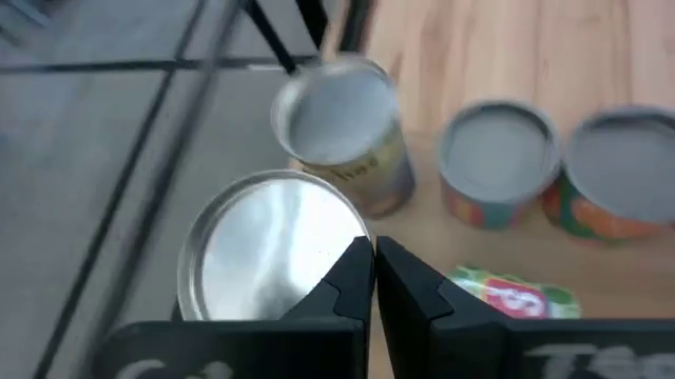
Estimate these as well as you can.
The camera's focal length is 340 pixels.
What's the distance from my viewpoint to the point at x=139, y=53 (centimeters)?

184.6 centimeters

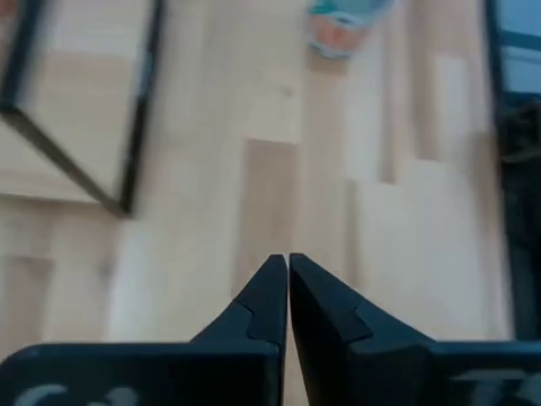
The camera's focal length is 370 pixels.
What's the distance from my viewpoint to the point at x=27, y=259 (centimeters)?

26.1 centimeters

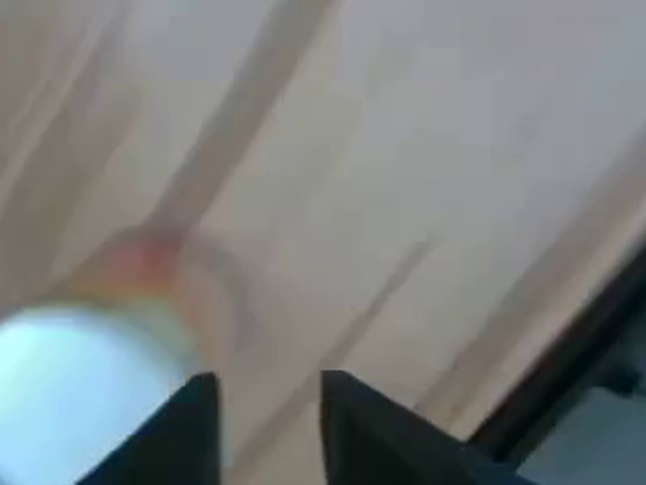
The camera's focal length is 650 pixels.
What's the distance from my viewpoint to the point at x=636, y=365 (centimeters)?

24.2 centimeters

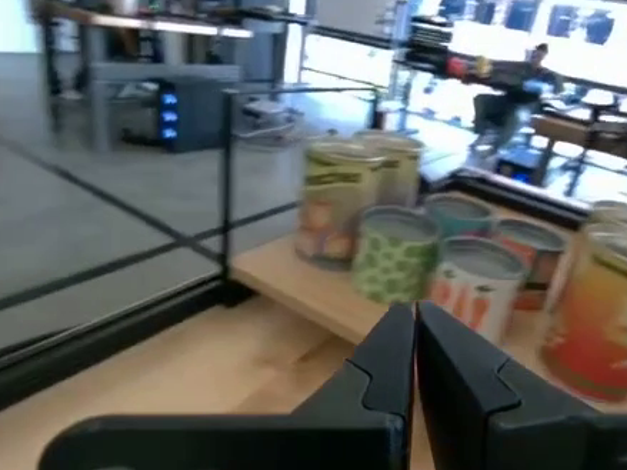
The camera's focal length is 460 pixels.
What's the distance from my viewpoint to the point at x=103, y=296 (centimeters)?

172.1 centimeters

